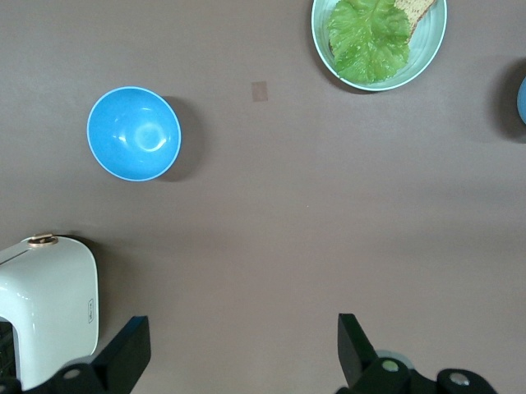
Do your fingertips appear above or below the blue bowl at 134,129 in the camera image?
The fingertips appear below the blue bowl at 134,129 in the camera image.
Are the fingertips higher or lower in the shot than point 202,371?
The fingertips are higher in the shot.
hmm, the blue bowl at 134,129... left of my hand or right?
Easy: left.
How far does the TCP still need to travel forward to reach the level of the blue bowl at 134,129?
It's 35.2 cm.
